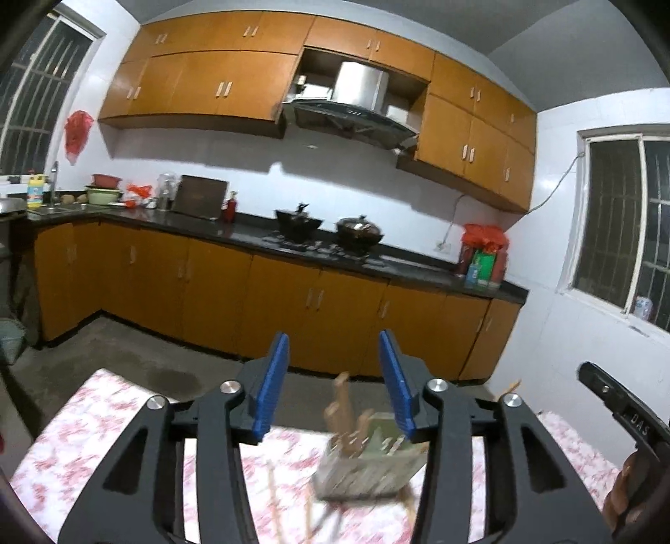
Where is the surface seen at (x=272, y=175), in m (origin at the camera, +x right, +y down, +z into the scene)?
(-0.444, -0.702, 1.751)

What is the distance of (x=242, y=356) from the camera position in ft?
4.780

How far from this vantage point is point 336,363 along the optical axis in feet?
4.988

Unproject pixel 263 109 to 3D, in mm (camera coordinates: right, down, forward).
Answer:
(-428, -991, 1306)

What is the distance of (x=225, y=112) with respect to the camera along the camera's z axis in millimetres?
1282

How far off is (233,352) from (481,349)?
171.2 cm

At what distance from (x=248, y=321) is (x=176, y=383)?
1.843 feet

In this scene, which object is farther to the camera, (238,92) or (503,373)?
(503,373)

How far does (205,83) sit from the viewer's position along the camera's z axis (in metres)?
1.205

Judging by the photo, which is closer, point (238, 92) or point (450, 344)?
point (238, 92)

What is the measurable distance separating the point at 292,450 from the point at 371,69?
1.972 metres

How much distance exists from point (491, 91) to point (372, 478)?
2355 mm

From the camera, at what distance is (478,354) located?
162.7 centimetres

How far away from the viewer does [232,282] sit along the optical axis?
52.46 inches

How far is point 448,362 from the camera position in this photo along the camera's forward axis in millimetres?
1608

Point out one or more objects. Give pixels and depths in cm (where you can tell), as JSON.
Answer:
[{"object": "pale perforated utensil holder", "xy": [369, 465], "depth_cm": 23.0}, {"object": "floral tablecloth", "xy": [105, 423]}]

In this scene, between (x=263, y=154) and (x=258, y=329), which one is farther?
(x=263, y=154)

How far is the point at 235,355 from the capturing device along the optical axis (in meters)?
1.469
